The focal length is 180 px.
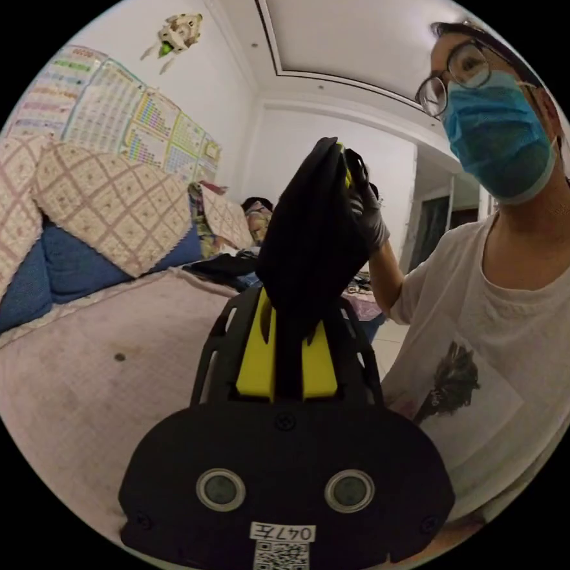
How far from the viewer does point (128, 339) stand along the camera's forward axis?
1.270ft

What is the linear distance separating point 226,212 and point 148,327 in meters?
1.49

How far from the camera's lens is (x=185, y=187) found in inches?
43.67

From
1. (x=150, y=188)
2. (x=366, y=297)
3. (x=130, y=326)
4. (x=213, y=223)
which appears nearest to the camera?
(x=130, y=326)

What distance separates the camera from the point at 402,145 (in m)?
2.18

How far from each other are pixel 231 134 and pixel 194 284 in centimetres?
232.3

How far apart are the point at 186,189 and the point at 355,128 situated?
284.8 centimetres

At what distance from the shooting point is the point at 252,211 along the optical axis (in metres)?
2.32

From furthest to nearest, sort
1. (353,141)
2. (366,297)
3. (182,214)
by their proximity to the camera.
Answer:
(353,141), (366,297), (182,214)

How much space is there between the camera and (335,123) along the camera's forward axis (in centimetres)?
217.4

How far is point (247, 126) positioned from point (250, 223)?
1.66m

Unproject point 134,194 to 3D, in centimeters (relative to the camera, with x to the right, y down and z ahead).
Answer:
(-77.5, -46.0, 67.2)

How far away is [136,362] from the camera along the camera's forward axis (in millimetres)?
324

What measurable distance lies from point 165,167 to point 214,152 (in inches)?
33.15

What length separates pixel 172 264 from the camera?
961 millimetres

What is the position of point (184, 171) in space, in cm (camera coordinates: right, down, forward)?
(-101.5, -113.0, 145.3)

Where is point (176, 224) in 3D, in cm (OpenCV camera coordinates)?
(-69.7, -38.2, 100.5)

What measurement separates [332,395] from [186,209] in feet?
4.65

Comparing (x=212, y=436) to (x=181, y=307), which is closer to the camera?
(x=212, y=436)

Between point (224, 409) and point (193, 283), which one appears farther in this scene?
point (193, 283)

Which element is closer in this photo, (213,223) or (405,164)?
(213,223)

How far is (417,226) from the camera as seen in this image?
11.619 ft

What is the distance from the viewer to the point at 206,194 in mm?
1386
